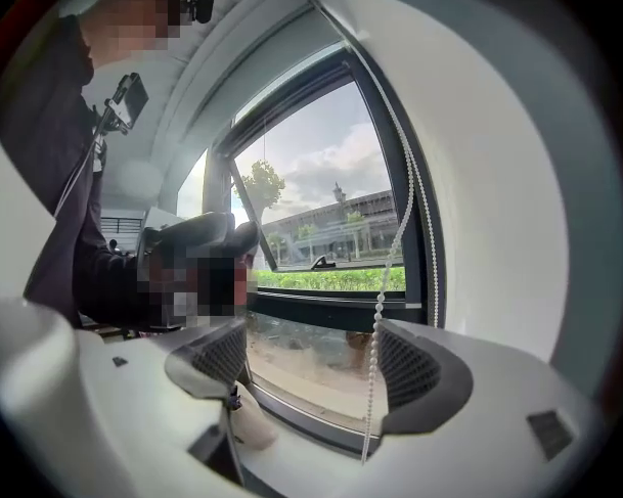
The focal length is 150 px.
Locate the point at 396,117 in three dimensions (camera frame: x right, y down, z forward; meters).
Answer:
(0.185, -0.285, 0.249)

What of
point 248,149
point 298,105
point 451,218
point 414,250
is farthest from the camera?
point 248,149

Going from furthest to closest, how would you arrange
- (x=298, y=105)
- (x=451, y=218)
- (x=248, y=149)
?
(x=248, y=149) → (x=298, y=105) → (x=451, y=218)

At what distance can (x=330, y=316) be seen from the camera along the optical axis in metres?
0.381

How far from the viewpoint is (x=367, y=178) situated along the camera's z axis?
0.552 meters

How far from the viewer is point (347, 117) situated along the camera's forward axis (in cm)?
49.2

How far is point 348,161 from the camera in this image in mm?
558

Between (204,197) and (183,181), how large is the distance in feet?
2.161

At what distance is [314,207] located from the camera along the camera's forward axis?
0.688 m

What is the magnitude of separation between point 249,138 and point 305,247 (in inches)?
25.41

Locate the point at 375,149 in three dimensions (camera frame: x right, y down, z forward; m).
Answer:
(0.243, -0.373, 0.499)

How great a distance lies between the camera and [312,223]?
742mm

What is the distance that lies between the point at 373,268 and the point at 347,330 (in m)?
0.363

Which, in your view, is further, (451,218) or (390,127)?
(390,127)

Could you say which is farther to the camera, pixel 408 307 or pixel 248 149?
pixel 248 149

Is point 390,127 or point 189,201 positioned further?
point 189,201

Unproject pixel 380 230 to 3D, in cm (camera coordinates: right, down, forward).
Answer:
(28.2, -7.5, 60.4)

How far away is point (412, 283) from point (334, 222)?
47.0cm

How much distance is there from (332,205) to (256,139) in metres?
0.534

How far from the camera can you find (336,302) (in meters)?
0.360

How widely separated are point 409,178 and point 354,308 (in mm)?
305

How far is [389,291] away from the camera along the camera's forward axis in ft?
1.043

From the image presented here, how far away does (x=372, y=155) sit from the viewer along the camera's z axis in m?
0.512
